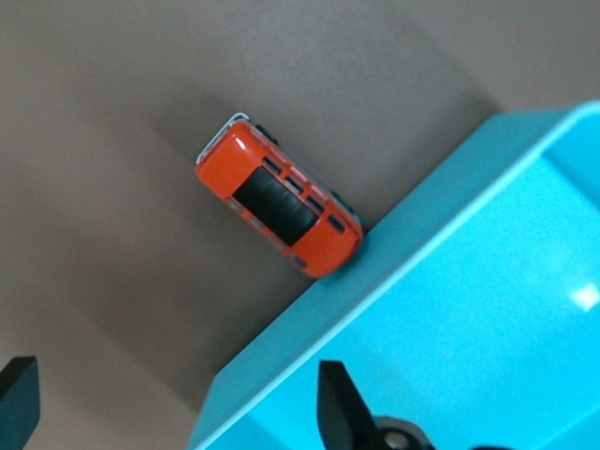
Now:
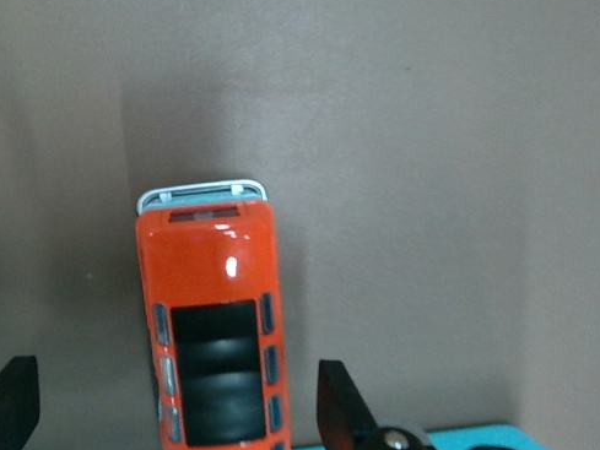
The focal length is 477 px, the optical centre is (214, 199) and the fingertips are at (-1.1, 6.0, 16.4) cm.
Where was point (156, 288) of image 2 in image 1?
[222, 195]
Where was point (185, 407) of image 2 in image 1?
[273, 230]
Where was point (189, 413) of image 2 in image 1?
[277, 231]
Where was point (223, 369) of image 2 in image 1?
[274, 201]
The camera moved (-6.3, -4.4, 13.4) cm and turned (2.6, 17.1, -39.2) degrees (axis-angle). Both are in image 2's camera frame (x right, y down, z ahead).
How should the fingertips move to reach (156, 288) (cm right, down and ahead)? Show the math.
In image 1: (222, 195)
Lens distortion: small
Without the rotation = (222, 195) rotated by (-2.6, -17.1, 39.2) degrees = (81, 173)
Disparity in y = 173 − 288 = -115 px
Pixels from centre = 173 − 199 = -26 px
Depth = (focal length × move down − pixels from centre × move ahead) ÷ disparity = (477 × (-4.4) − (-26) × 13.4) ÷ (-115) = (-2098.8 − (-348.4)) ÷ (-115) = -1750.4 ÷ (-115) = 15.2 cm
Right of the camera = (x − centre x) × depth ÷ focal length = (156 − 214) × 15.2 ÷ 477 = -1.8 cm
Down from the camera = (y − centre y) × depth ÷ focal length = (288 − 199) × 15.2 ÷ 477 = 2.8 cm
Offset = (right, down, depth) − fingertips = (-1.8, 2.8, 15.2) − (-1.1, 6.0, 16.4) = (-0.7, -3.2, -1.2) cm
Between the fingers? no
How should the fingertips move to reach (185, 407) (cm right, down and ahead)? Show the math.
In image 1: (273, 230)
Lens distortion: small
Without the rotation = (273, 230) rotated by (-2.6, -17.1, 39.2) degrees = (99, 234)
Disparity in y = 234 − 407 = -173 px
Pixels from centre = 234 − 199 = 35 px
Depth = (focal length × move down − pixels from centre × move ahead) ÷ disparity = (477 × (-4.4) − 35 × 13.4) ÷ (-173) = (-2098.8 − 469) ÷ (-173) = -2567.8 ÷ (-173) = 14.8 cm
Right of the camera = (x − centre x) × depth ÷ focal length = (185 − 214) × 14.8 ÷ 477 = -0.9 cm
Down from the camera = (y − centre y) × depth ÷ focal length = (407 − 199) × 14.8 ÷ 477 = 6.5 cm
Offset = (right, down, depth) − fingertips = (-0.9, 6.5, 14.8) − (-1.1, 6.0, 16.4) = (0.2, 0.5, -1.6) cm
Between the fingers? yes
